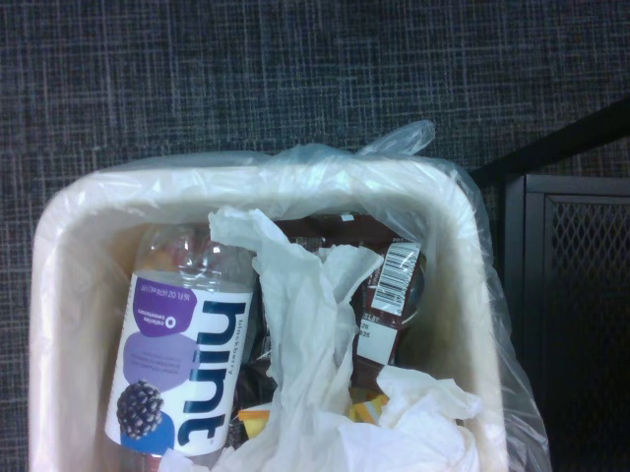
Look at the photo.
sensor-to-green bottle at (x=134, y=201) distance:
Not found.
camera range to point (x=142, y=342):
0.298 metres.
